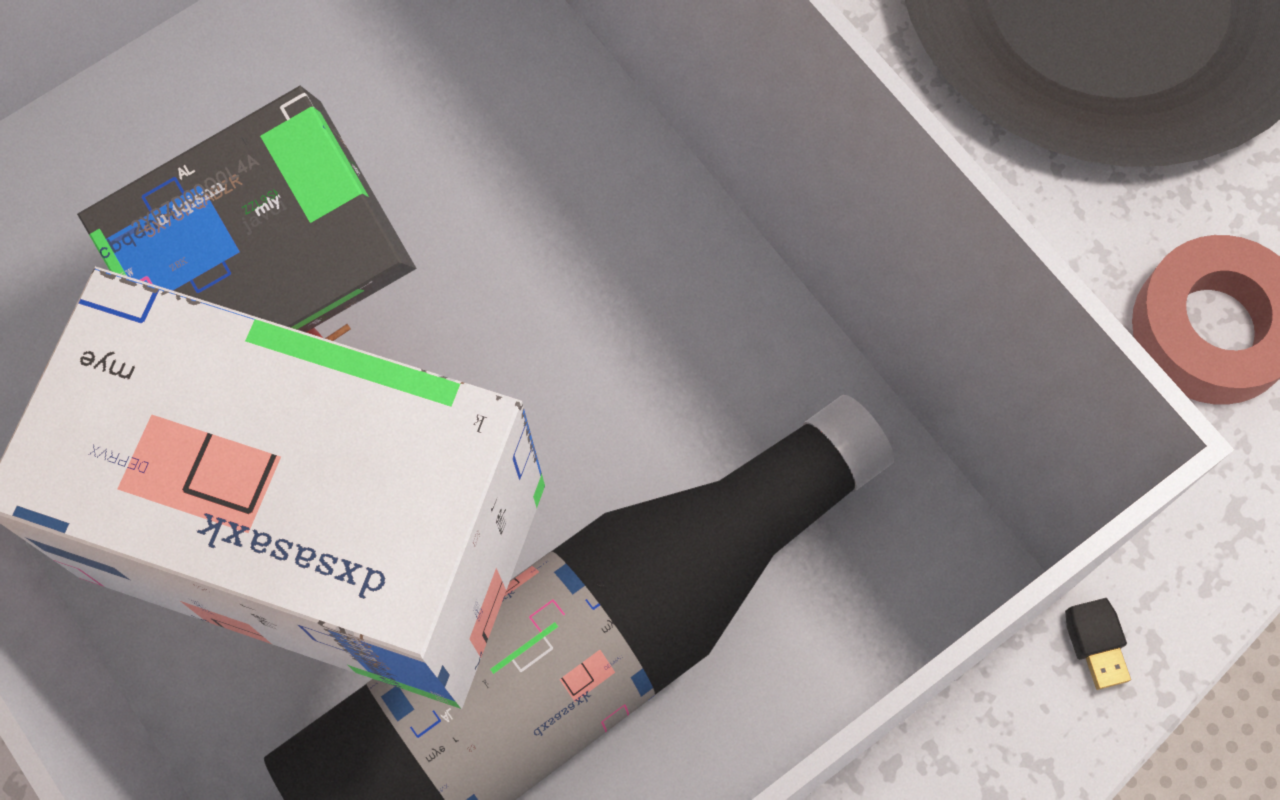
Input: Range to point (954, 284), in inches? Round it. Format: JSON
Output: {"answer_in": 20}
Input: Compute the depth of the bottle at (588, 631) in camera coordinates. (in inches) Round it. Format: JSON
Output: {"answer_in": 21}
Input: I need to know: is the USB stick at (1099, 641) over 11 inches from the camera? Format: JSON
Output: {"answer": true}
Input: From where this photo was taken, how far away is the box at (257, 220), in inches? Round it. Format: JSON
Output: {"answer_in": 20}
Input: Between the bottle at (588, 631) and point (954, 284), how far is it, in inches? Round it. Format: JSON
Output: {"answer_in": 6}
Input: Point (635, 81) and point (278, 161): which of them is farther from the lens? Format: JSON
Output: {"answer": "point (635, 81)"}
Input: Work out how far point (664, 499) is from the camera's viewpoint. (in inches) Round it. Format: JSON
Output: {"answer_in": 22}
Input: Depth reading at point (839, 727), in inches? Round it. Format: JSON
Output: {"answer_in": 23}
